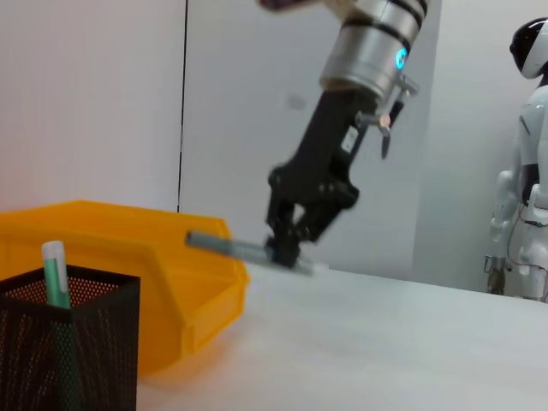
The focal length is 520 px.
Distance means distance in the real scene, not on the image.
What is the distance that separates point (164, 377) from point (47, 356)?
15.8 cm

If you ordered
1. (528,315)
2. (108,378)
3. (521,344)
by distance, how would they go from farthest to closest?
1. (528,315)
2. (521,344)
3. (108,378)

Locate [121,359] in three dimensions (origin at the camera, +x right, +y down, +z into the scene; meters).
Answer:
(-0.097, 0.100, 0.347)

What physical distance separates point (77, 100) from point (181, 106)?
0.253 m

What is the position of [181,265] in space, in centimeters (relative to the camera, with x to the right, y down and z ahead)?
(-9.1, 6.0, 54.5)

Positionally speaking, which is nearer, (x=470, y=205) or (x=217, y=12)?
(x=217, y=12)

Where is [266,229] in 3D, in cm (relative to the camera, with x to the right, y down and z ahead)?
(-0.3, 3.6, 85.9)

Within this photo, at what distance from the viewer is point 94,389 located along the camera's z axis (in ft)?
1.059

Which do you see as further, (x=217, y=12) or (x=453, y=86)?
(x=453, y=86)

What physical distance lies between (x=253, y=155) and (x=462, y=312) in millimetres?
397

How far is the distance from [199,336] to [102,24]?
0.438 metres

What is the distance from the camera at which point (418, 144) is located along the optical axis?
30.71 inches

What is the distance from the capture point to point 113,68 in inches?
27.42

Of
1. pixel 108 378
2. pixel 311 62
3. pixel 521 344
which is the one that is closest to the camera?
pixel 108 378

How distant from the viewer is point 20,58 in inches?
21.74

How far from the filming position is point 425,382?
467 millimetres

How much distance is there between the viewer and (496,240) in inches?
82.00

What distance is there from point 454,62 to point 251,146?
1623 mm

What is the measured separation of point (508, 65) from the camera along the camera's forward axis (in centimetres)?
212.4

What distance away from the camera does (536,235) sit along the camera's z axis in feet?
5.296

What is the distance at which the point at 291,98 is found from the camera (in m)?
0.822

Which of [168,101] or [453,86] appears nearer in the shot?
[168,101]

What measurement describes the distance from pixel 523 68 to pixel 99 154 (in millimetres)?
1710
